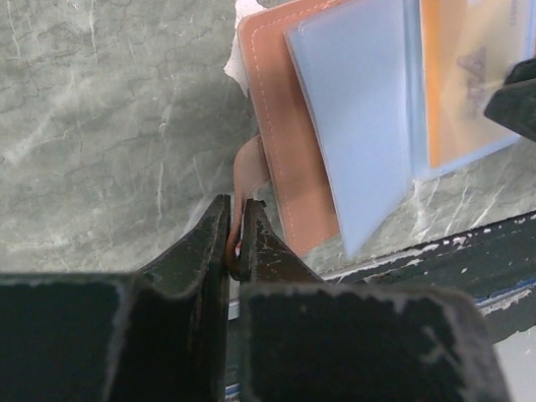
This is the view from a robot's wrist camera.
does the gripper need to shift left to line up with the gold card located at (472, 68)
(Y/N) N
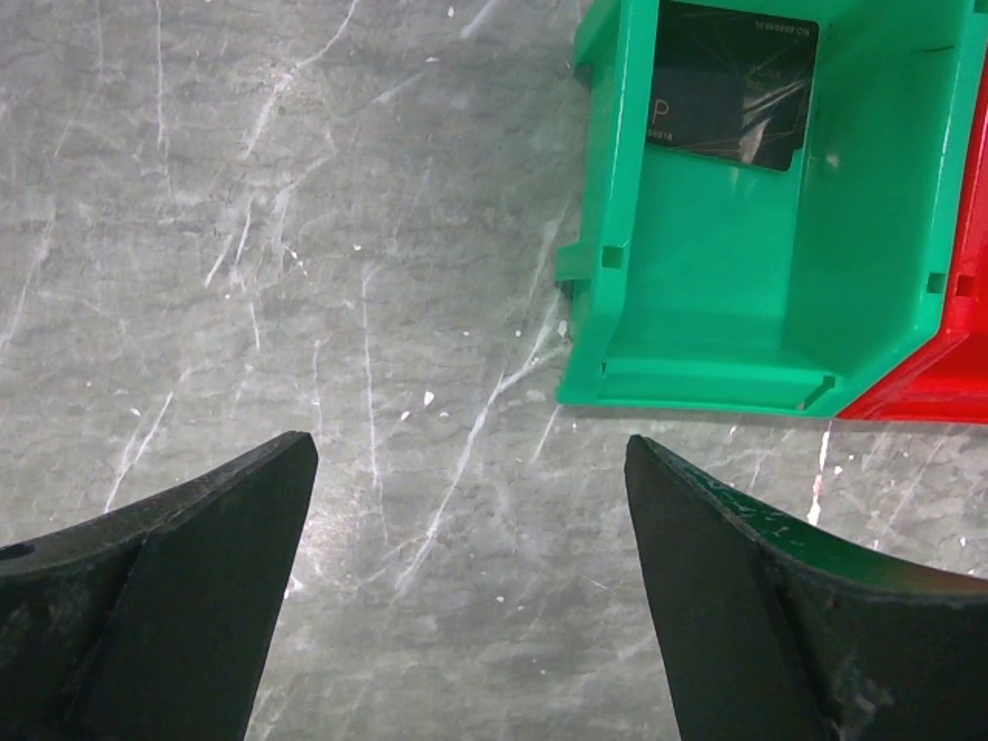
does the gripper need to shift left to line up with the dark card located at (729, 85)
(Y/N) N
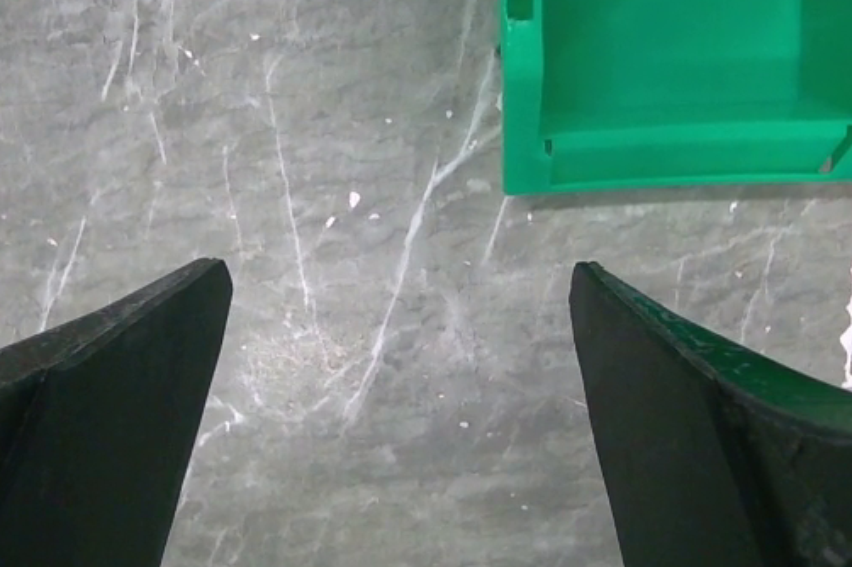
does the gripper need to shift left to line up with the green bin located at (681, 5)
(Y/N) N
